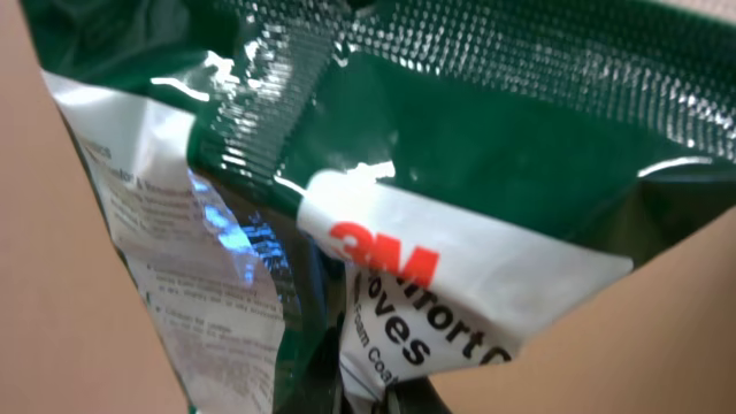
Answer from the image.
what's the gap in depth from the spot at pixel [408, 330] to the spot at pixel [675, 291]
In mm, please. 367
I need to know if the spot at pixel [423, 144] is closer than 30 mm to the camera. Yes or no? no
How far away does the spot at pixel [174, 128] sit from the point where this was shot? In mm, please. 67
What's the depth of the spot at pixel [527, 85] in this frame? In mm, please. 58
Less than 30 mm from the camera: is that where the spot at pixel [183, 130] is? Yes or no? no
Tell me the distance from the camera to the spot at pixel [297, 395]. In mm, please. 60
The spot at pixel [423, 144] is how far from the spot at pixel [174, 128]? In mm, please. 45
